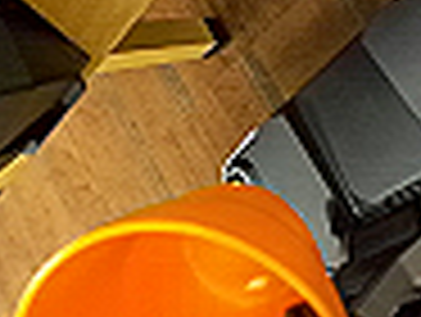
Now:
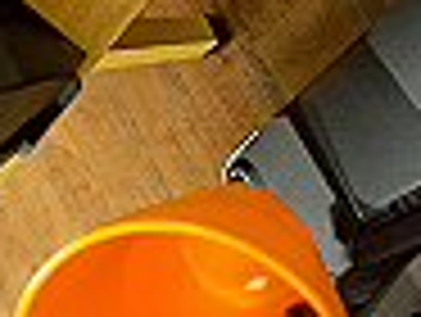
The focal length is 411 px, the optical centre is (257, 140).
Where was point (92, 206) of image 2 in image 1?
[93, 206]
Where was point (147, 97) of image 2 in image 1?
[146, 98]
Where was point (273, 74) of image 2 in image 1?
[270, 74]
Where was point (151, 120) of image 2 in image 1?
[151, 120]
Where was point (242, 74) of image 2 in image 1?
[240, 75]
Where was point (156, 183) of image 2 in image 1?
[156, 183]
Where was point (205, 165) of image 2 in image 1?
[205, 165]
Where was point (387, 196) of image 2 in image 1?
[382, 192]
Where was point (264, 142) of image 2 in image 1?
[263, 142]
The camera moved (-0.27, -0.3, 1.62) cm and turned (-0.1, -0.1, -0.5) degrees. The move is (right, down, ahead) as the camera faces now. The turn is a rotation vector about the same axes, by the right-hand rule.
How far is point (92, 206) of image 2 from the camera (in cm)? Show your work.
Same point in image 1: (93, 206)
Lens distortion: small
Corrected for the turn = (93, 206) rotated by (0.1, 0.1, 0.5) degrees = (93, 204)
Shift in y = 204 - 206 = -2 px, too small to triangulate
Estimated depth ≈ 185.9 cm
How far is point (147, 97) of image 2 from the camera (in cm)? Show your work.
Same point in image 1: (146, 98)
Lens distortion: small
Corrected for the turn = (146, 98) rotated by (0.1, 0.1, 0.5) degrees = (147, 96)
Shift in y = 96 - 97 = -1 px, too small to triangulate
Estimated depth ≈ 137.6 cm
